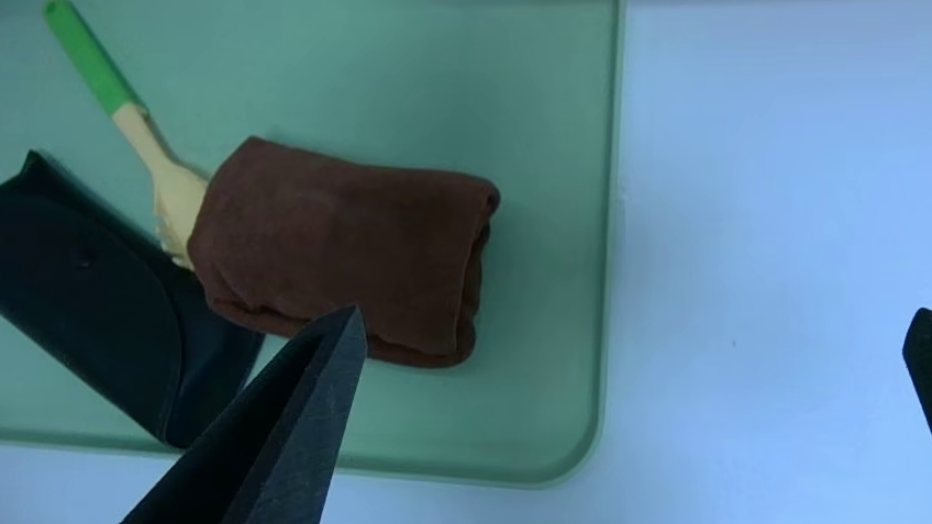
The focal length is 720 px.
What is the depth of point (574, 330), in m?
0.332
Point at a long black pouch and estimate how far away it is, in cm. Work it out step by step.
Position in the image: (34, 247)
Edge pixels: (44, 347), (135, 231)
Size in pixels = √((135 - 44)² + (347 - 231)²) = 147 px
Real size ≈ 6.8 cm
Depth = focal length × real size / size in pixels = 720 × 6.8 / 147 = 33.3 cm
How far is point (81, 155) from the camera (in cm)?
37.0
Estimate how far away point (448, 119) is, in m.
0.340
